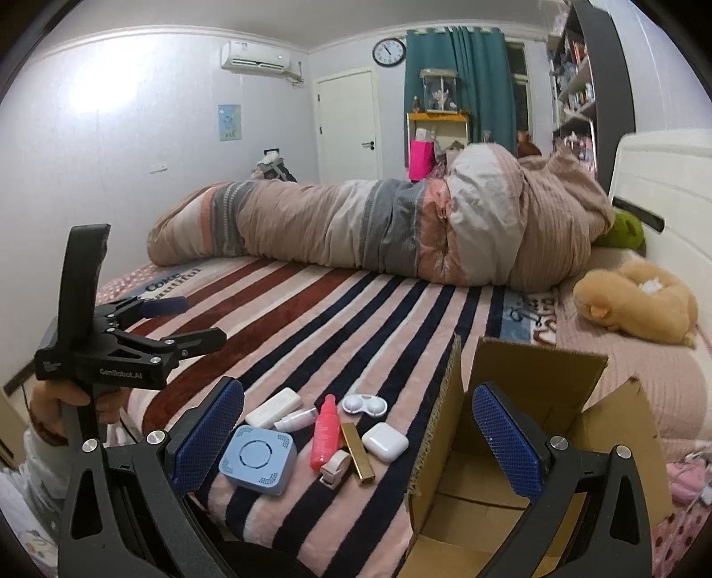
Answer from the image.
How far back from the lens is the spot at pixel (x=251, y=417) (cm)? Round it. That's 33 cm.
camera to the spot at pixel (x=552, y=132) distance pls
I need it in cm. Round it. It's about 182 cm away.
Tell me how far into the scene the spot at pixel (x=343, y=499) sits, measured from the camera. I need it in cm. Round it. 25 cm or so.
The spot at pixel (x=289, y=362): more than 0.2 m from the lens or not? yes
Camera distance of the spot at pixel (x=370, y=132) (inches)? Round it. Looks like 113 in.
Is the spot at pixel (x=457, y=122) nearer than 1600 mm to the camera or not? no
